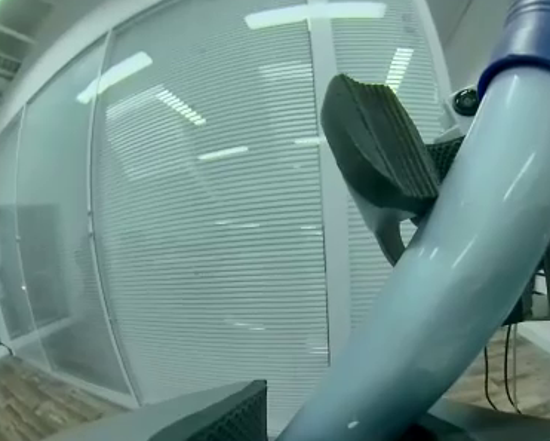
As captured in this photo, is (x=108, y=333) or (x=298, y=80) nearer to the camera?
(x=298, y=80)

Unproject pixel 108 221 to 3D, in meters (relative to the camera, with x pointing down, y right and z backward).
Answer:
(-0.028, -0.859, -1.063)

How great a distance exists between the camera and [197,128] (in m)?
0.947

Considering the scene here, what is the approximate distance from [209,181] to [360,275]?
700 millimetres

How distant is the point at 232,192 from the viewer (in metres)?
0.896

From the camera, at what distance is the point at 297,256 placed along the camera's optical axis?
0.824 metres

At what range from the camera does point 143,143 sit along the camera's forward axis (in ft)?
3.345

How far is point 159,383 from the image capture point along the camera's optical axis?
3.261 feet

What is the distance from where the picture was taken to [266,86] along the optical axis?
882mm

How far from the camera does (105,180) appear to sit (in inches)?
42.35

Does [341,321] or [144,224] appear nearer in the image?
[341,321]

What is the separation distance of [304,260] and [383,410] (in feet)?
2.556

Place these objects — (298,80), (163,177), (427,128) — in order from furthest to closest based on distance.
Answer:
1. (163,177)
2. (298,80)
3. (427,128)

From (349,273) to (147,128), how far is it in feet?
3.654

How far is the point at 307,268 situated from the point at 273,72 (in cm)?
80.0

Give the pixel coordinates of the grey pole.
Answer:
(449,248)

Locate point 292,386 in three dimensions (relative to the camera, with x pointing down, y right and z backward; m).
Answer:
(0.729, 0.061, -0.810)

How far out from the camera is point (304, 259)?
0.816m
